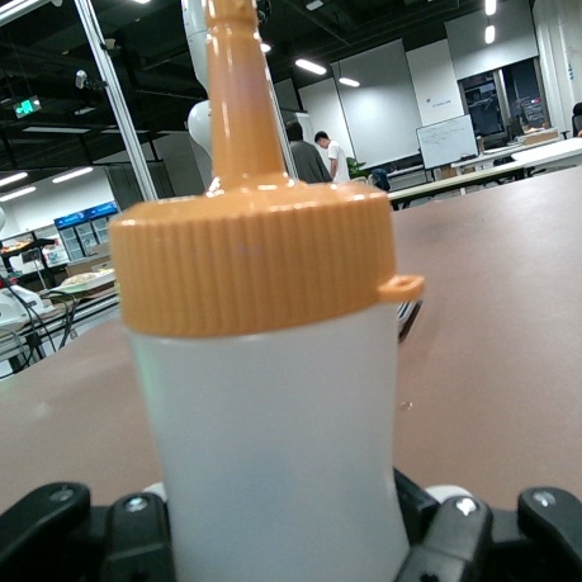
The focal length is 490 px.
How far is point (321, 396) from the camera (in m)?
0.080
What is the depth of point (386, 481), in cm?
9.8
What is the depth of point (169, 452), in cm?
8.6
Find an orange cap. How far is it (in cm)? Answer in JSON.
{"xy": [268, 252], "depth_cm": 7.4}
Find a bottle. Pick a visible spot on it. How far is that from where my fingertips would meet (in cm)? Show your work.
Where the fingertips would meet: at (319, 458), depth ~ 16.4 cm
Bottle: at (263, 289), depth ~ 7.4 cm
Forward = object depth - fingertip depth = 7.4 - 16.4 = -9.0 cm
Right of the fingertips ~ -0.3 cm
Down from the fingertips ~ -5.8 cm
Distance = sqrt(forward**2 + right**2 + down**2) = sqrt((-9.0)**2 + (-0.3)**2 + (-5.8)**2) = 10.7 cm
